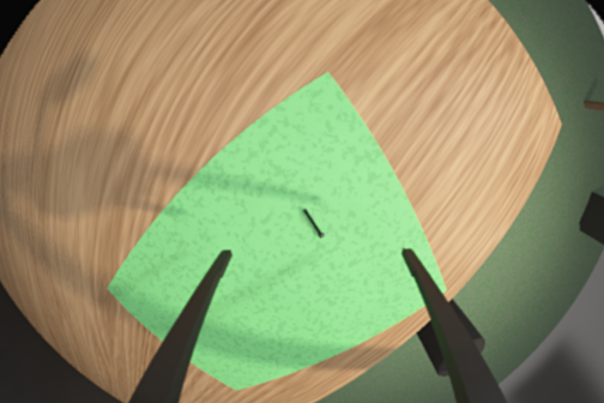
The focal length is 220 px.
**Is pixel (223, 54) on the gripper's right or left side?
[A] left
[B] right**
[A] left

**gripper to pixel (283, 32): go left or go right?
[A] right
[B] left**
[B] left

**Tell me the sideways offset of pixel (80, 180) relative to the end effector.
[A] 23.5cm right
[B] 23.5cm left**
[B] 23.5cm left

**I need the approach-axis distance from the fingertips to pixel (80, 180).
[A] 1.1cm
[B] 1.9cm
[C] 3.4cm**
[C] 3.4cm

